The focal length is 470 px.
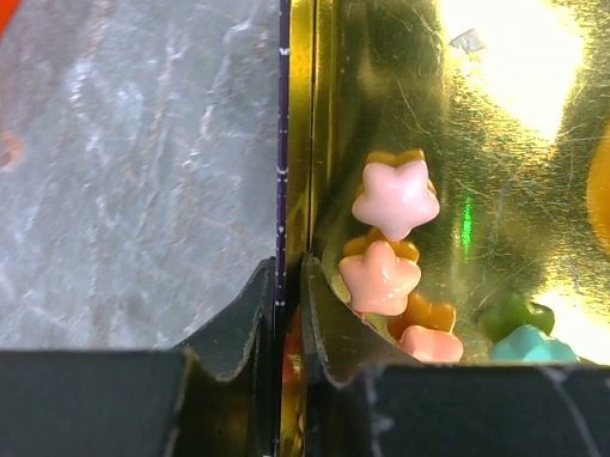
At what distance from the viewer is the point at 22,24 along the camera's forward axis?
19.6 cm

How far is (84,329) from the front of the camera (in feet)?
0.82

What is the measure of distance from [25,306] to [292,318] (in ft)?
0.67

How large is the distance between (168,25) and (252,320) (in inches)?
5.21

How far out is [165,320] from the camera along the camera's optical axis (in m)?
0.23

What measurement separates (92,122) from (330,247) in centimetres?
12.0

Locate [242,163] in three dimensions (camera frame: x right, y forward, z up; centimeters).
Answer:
(-2.5, 18.5, 2.6)

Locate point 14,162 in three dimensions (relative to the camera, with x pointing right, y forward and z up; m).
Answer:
(-0.143, 0.224, 0.033)

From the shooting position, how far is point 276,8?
0.16 meters

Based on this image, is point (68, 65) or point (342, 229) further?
point (68, 65)

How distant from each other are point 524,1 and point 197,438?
0.470 ft

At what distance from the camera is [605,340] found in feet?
0.51

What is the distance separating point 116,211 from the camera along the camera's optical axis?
214 mm

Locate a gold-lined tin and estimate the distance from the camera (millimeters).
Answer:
(443, 78), 145 millimeters

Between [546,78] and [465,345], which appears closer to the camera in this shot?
[546,78]

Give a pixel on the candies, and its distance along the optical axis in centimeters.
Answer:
(395,194), 14.7 centimeters

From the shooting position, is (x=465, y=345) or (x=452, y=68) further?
(x=465, y=345)

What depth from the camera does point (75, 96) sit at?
7.87 inches

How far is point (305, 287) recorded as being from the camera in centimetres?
11.6
